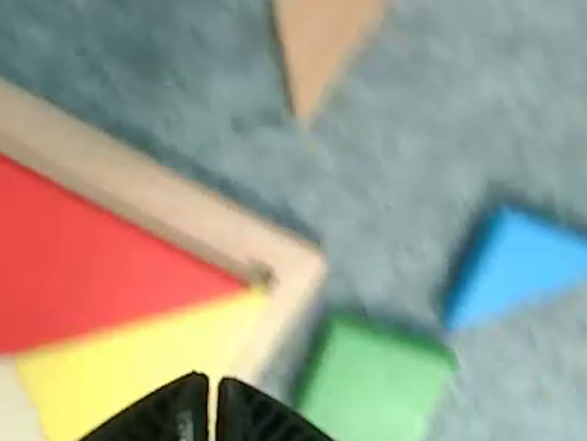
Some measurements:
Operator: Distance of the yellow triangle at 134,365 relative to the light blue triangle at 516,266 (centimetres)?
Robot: 10.1
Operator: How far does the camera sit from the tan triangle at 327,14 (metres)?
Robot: 0.161
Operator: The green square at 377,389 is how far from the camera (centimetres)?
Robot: 18.3
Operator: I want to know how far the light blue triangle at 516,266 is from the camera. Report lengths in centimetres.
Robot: 17.7
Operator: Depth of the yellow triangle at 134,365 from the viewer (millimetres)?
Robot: 176
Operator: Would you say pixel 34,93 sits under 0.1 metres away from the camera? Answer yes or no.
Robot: No.
